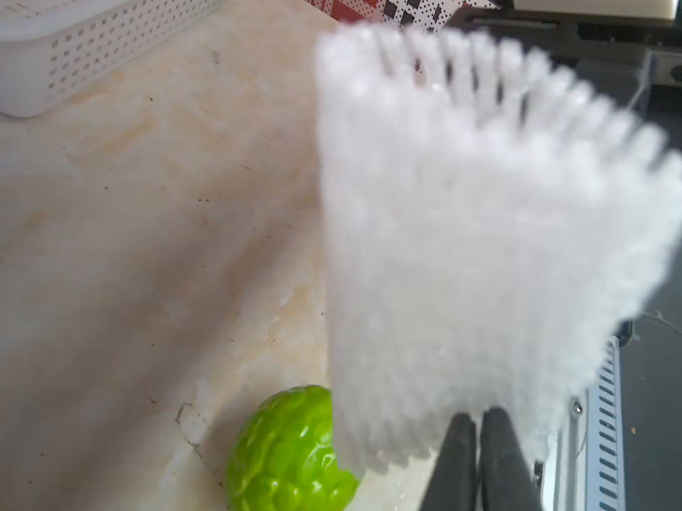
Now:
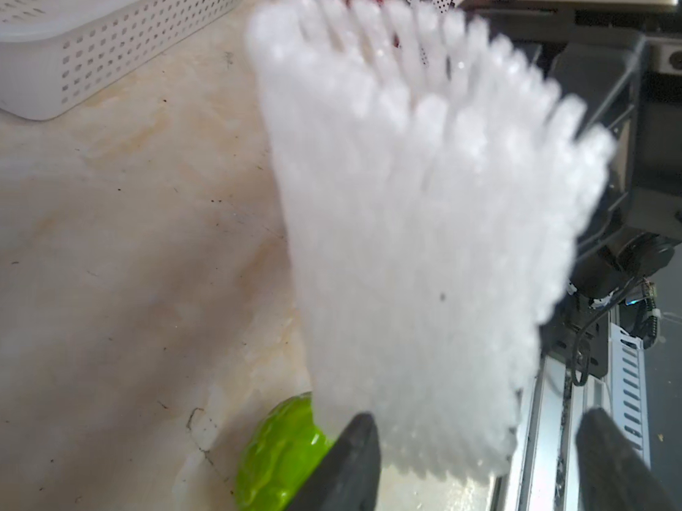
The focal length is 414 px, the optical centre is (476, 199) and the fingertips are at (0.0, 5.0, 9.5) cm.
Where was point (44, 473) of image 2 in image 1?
[34, 466]
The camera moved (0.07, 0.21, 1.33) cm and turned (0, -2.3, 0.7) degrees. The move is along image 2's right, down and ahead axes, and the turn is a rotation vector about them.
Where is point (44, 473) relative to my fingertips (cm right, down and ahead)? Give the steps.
Match in image 1: (34, 466)
Lens distortion: small
With the camera's turn undone = (34, 466) rotated by (0, 2.3, -0.7) degrees = (71, 460)
Disparity in x = 71 - 44 = 27 px
Pixels from centre = 71 - 476 = -405 px
Depth = (focal length × move right - pixels from centre × move ahead) / disparity = (414 × 0.07 - (-405) × 1.33) / 27 = (28.98 - (-538.65)) / 27 = 567.63 / 27 = 21.0 cm
Right of the camera ≈ -22.0 cm
Down from the camera ≈ 13.0 cm
From the fingertips = (right, down, depth) - fingertips = (-22.0, 13.0, 21.0) - (0.0, 5.0, 9.5) = (-22.0, 8.0, 11.5) cm
If I closed now, would that point be between the fingertips? no
